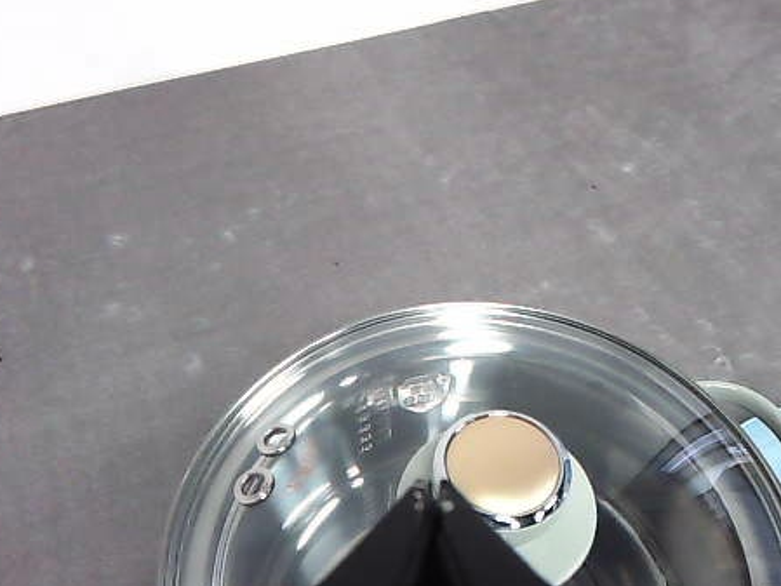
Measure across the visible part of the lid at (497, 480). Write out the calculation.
Physical span ≈ 23.7 cm
Endpoints: (185, 478), (777, 482)
Apparent span = √((777 - 185)² + (482 - 478)²) = 592 px
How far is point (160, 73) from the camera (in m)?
0.74
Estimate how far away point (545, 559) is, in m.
0.24
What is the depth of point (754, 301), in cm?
57.7
